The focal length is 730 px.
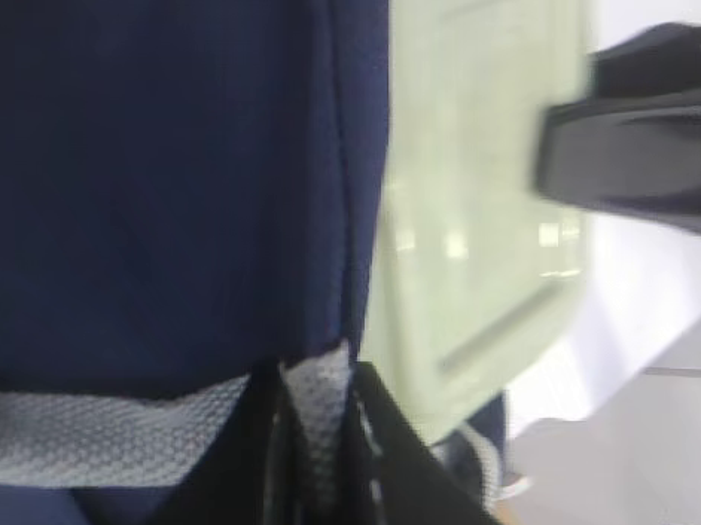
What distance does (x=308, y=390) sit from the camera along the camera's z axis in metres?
0.10

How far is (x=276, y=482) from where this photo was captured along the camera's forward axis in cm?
8.2

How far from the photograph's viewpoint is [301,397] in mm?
102

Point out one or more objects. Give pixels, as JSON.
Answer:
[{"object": "grey webbing handle", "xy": [20, 433]}]

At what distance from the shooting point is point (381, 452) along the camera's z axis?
0.09m

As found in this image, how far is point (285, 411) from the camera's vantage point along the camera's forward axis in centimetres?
9.9

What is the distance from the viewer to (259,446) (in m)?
0.09
